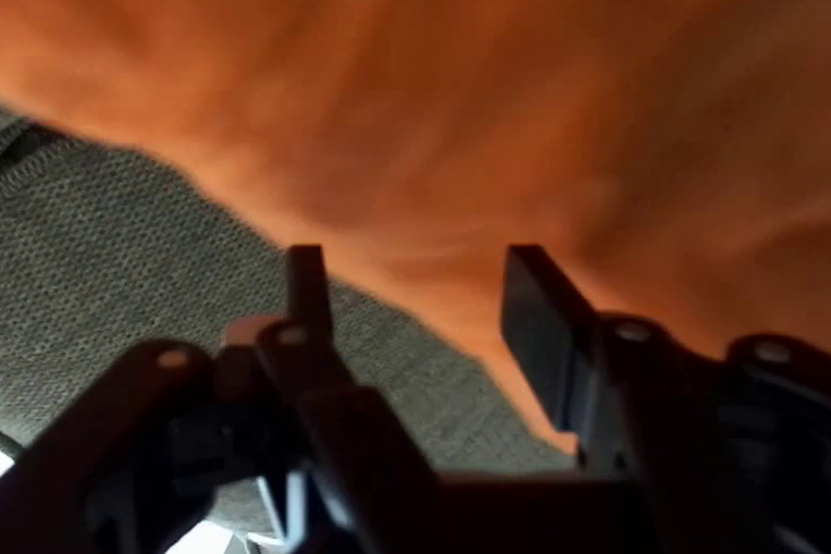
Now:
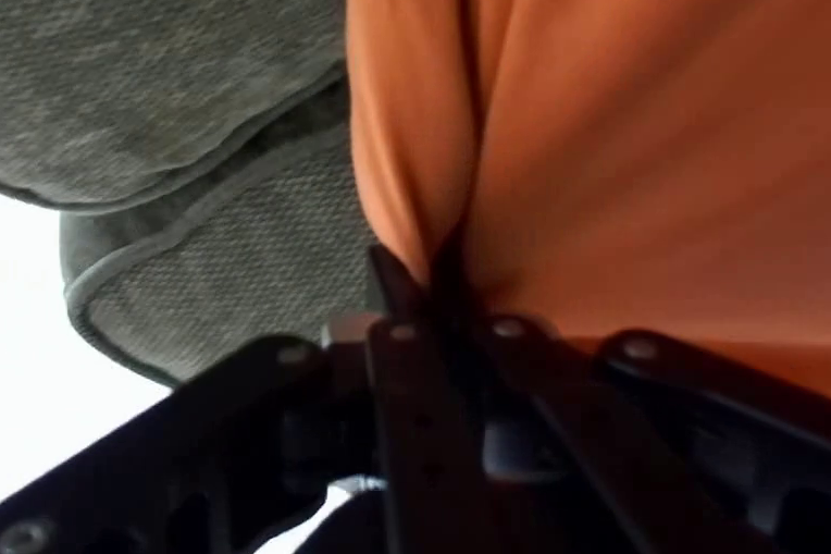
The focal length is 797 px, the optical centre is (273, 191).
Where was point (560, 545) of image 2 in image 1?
on the gripper
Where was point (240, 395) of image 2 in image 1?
on the gripper
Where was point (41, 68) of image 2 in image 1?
out of view
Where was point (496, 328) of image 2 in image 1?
on the gripper
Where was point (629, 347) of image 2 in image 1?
on the gripper
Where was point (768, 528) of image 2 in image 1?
on the gripper
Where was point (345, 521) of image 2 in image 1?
on the gripper
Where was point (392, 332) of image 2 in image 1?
on the gripper
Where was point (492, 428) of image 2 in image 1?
on the gripper
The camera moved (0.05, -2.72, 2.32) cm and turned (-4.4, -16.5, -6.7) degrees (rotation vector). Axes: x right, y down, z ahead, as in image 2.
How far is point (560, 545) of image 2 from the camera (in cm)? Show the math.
Match in image 1: it moves with the camera, so can't triangulate
Depth ≈ 8.6 cm
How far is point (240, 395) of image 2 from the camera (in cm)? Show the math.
Match in image 1: it moves with the camera, so can't triangulate
Depth ≈ 11.0 cm
